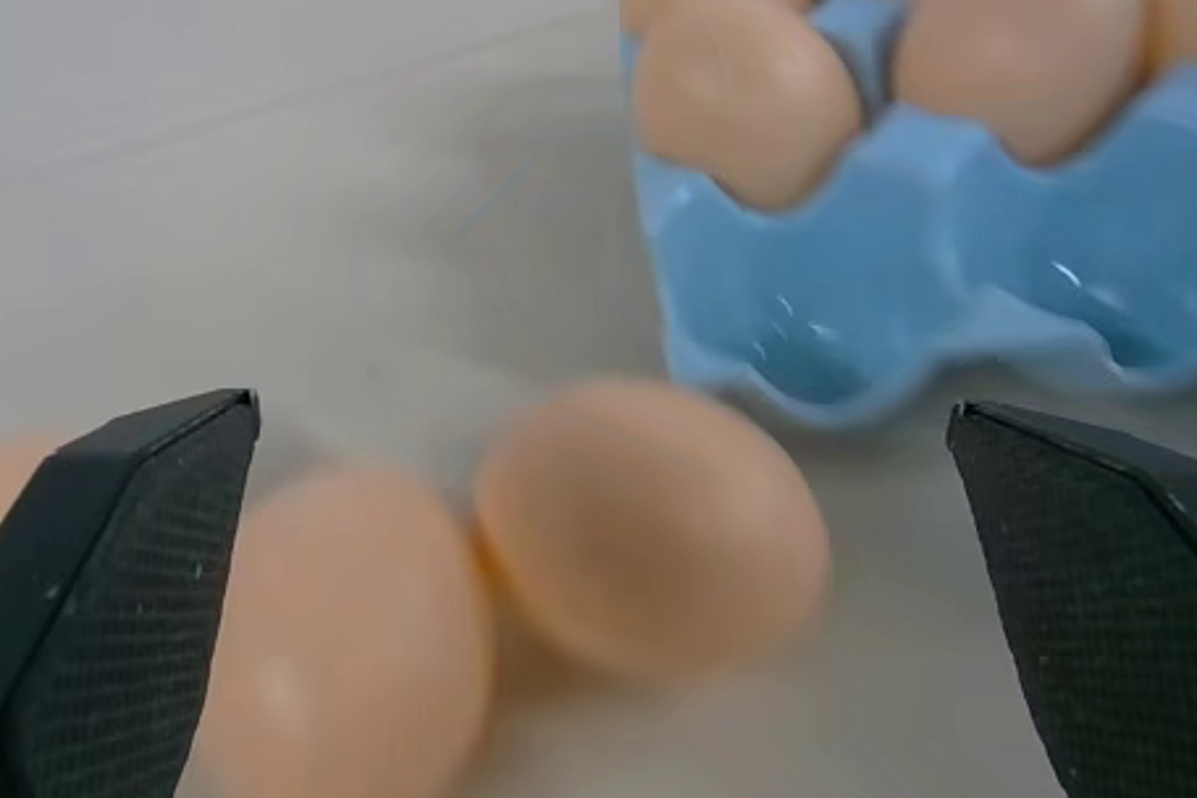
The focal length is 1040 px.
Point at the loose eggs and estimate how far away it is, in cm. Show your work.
Pixel: (641, 523)
Edge pixels: (580, 385), (721, 667)
Span in pixels = √((721 − 580)² + (667 − 385)²) = 315 px
Real span ≈ 4.4 cm
Depth = focal length × real span ÷ span in pixels = 1040 × 4.4 ÷ 315 = 14.5 cm
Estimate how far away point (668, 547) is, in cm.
13.3
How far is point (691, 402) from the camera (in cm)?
15.0
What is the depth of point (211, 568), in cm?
9.0
